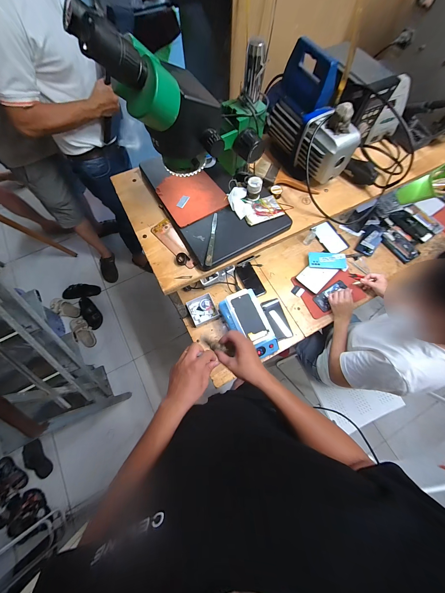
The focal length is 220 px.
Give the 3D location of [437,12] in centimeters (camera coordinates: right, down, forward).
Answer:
(48.9, -64.5, 49.2)

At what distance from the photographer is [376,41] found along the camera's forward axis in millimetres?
718

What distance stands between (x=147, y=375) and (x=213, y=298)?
861 mm

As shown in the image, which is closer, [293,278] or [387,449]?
[293,278]

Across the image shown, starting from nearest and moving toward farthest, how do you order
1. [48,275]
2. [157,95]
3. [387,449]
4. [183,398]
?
[157,95], [183,398], [387,449], [48,275]

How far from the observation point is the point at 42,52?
2.046ft

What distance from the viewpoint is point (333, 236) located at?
0.959 meters

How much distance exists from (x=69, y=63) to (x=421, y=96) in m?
1.032

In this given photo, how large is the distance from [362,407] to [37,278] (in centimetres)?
227.3

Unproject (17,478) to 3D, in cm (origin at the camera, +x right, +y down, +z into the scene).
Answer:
(-108.5, 96.3, 114.4)

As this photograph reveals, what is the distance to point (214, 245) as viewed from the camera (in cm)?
50.3

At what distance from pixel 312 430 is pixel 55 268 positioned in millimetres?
2031

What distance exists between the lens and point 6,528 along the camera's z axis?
1.034 meters

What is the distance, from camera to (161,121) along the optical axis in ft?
0.993

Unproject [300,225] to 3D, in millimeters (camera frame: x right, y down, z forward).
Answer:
(196, -179, 545)

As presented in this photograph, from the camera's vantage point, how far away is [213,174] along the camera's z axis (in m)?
0.571

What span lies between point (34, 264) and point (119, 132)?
136.9 centimetres

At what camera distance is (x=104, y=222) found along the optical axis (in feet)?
5.730

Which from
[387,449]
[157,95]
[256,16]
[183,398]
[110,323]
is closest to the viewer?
[157,95]

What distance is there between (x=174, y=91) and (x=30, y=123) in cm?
77.6

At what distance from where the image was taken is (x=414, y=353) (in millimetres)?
546

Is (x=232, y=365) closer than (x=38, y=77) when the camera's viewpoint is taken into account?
Yes

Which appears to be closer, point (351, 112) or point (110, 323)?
point (351, 112)
